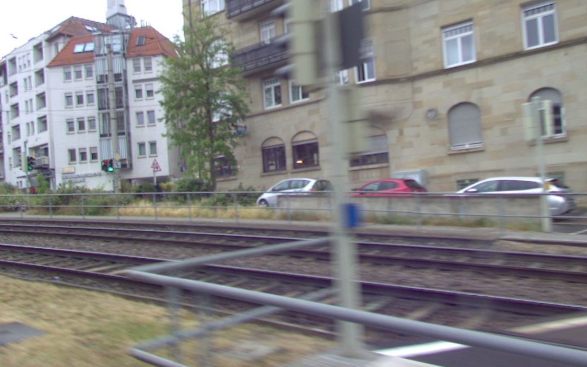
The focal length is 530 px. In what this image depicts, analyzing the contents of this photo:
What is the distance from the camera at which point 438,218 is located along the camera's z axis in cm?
1418

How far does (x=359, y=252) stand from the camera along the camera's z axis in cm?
1148

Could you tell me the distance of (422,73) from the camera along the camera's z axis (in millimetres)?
24140

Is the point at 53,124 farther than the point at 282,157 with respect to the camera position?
Yes

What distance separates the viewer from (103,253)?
1229 centimetres

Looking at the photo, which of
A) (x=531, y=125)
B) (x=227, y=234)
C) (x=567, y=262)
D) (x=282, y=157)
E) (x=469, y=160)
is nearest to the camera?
(x=567, y=262)

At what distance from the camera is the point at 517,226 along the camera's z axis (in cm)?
1272

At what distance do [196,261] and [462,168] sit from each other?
15593mm

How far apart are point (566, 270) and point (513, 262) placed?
913mm

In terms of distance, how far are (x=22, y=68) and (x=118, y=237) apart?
59960mm

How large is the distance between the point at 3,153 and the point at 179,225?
6698cm

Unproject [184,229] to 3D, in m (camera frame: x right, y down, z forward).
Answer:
(-3.32, 1.36, 16.06)

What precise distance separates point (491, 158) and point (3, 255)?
1816 cm

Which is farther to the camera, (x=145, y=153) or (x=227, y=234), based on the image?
(x=145, y=153)

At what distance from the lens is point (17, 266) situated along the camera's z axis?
1020 centimetres

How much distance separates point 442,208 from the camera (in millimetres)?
14167

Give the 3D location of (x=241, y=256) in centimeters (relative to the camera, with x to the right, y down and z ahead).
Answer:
(-111, 150, 1118)

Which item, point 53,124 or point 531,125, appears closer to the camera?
point 531,125

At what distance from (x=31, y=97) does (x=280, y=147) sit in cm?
4781

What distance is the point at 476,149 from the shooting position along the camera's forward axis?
2244cm

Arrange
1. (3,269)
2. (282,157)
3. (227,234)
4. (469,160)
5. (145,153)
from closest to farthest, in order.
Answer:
1. (3,269)
2. (227,234)
3. (469,160)
4. (282,157)
5. (145,153)

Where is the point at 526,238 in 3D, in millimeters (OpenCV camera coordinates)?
(4671, 1083, 10586)

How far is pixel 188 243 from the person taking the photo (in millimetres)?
14224
